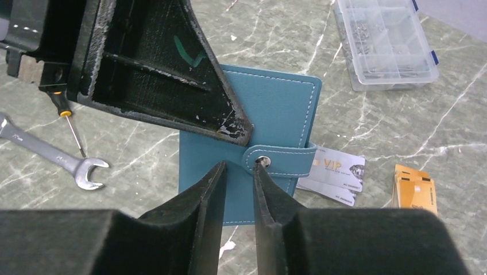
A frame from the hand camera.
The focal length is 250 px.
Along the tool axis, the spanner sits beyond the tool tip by 12.9 centimeters.
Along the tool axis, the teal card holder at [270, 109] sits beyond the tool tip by 2.1 centimeters.
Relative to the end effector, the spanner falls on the left.
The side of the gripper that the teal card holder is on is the right.
